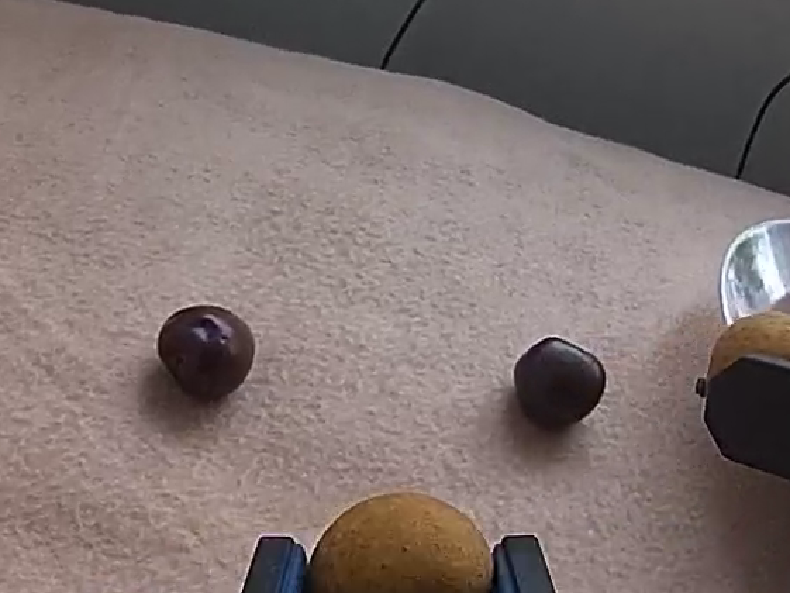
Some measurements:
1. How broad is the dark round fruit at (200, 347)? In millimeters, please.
Roughly 24mm.
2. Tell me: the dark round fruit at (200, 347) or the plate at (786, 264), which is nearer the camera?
Pretty sure it's the dark round fruit.
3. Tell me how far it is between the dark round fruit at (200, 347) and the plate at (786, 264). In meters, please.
They're about 0.213m apart.
